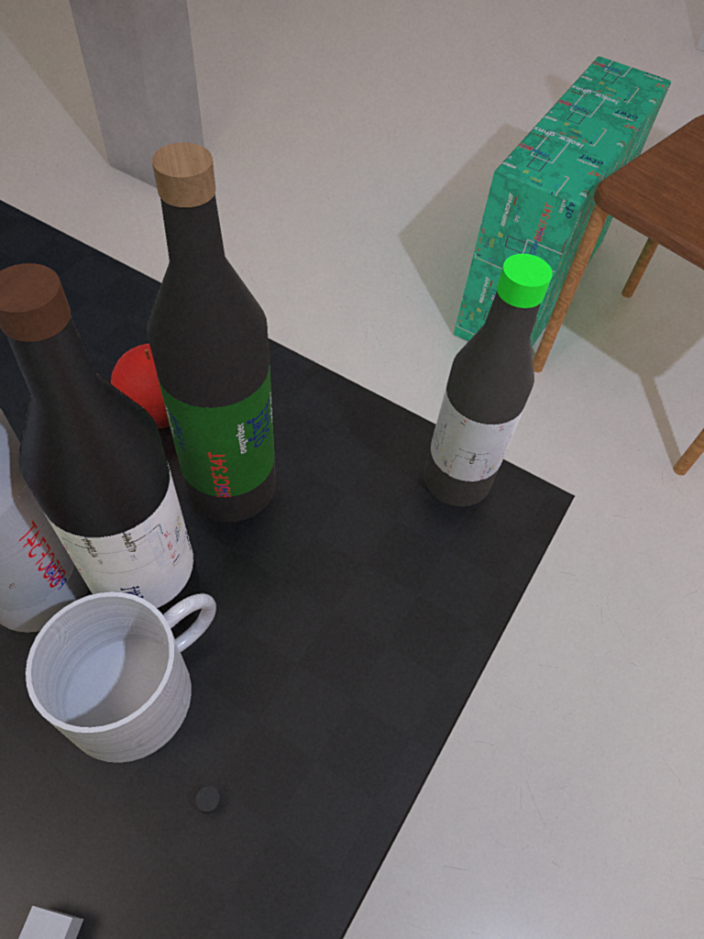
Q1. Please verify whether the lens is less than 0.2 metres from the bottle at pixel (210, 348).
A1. No

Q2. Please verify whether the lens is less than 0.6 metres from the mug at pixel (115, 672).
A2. Yes

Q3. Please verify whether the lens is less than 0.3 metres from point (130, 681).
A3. No

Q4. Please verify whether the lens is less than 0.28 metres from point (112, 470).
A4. No

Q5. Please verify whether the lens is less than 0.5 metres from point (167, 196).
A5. Yes

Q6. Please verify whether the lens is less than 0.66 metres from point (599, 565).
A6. No

